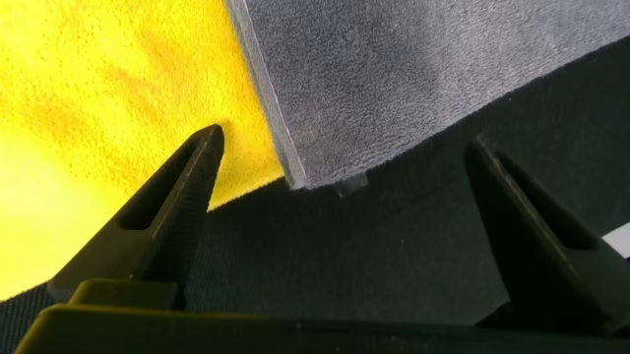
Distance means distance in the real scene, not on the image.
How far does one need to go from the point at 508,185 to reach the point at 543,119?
0.136 m

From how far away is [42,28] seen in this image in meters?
0.101

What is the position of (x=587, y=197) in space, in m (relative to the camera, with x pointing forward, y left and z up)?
(0.233, -0.207, -0.016)

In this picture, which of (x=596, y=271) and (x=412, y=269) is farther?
(x=412, y=269)

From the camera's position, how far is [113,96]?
11.3 cm

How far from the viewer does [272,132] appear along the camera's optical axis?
132mm

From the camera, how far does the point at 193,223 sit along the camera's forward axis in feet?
0.320

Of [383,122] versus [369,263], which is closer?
[383,122]

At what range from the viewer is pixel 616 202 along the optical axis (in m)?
0.249

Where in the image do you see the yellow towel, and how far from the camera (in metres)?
(118, 88), 0.112 metres

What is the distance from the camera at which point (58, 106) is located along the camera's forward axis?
10.8 cm

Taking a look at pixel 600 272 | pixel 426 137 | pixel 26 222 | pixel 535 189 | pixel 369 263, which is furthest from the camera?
pixel 369 263

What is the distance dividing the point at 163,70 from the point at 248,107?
3.4 centimetres

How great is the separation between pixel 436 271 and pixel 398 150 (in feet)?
0.329

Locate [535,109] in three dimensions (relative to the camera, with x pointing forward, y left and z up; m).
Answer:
(0.189, -0.136, 0.040)

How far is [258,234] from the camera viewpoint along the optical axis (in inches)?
6.00

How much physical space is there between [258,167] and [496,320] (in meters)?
0.227

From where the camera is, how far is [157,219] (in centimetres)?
8.2
